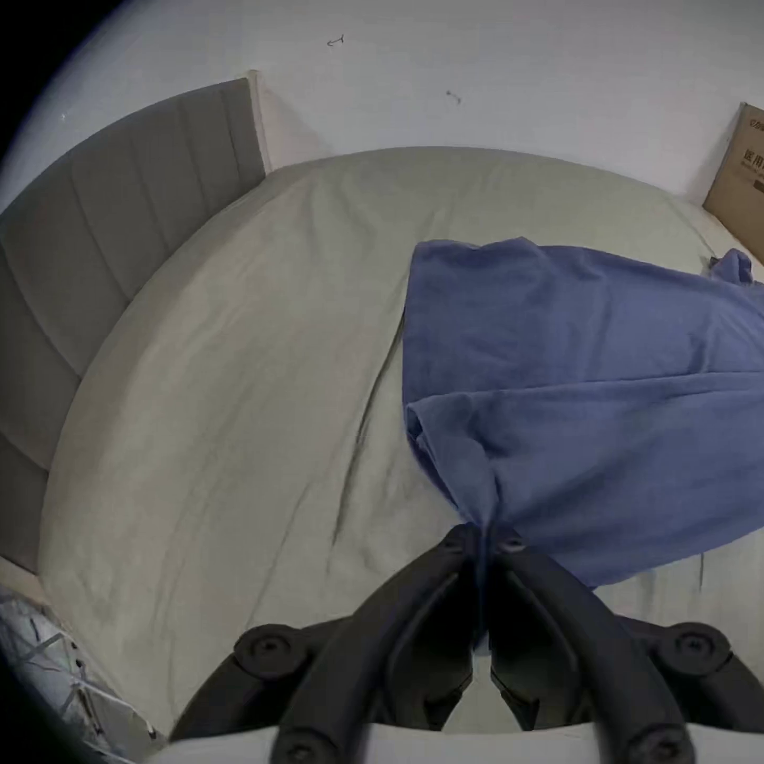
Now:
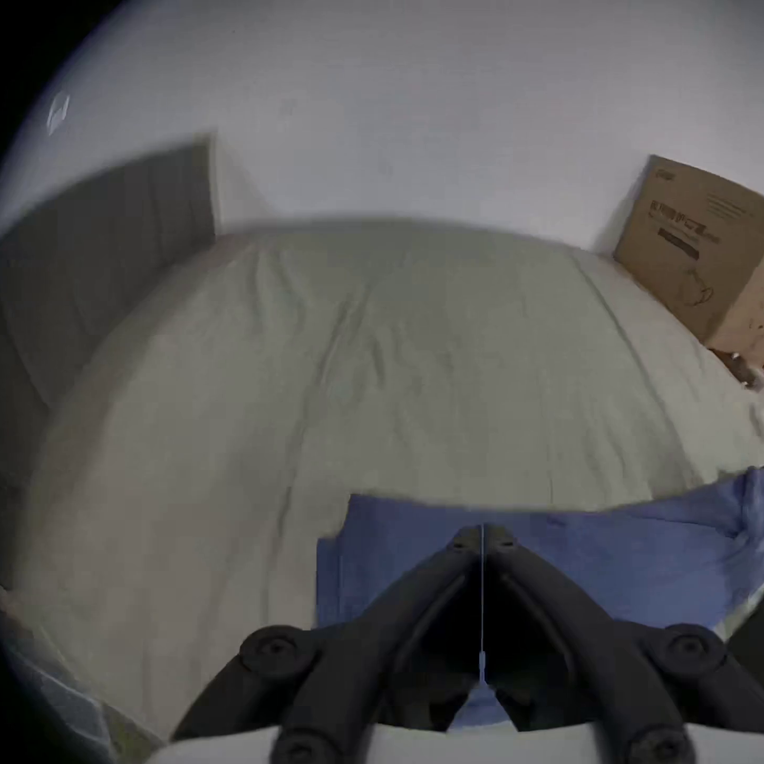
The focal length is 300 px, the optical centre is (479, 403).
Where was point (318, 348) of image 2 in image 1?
[390, 270]
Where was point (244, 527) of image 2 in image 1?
[285, 503]
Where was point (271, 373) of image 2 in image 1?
[330, 301]
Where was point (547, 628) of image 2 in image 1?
on the gripper
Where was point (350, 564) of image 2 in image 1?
hidden
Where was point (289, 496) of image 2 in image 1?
[349, 462]
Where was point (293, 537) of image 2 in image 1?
[352, 519]
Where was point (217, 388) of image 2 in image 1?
[261, 322]
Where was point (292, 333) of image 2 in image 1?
[358, 256]
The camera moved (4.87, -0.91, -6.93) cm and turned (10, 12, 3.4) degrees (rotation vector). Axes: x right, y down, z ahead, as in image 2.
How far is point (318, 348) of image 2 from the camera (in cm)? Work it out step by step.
In image 1: (390, 270)
Lens distortion: too large to triangulate
Estimated depth ~ 33.4 cm
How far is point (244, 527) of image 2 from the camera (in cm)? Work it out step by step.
In image 1: (285, 503)
Lens distortion: too large to triangulate
Estimated depth ~ 18.0 cm
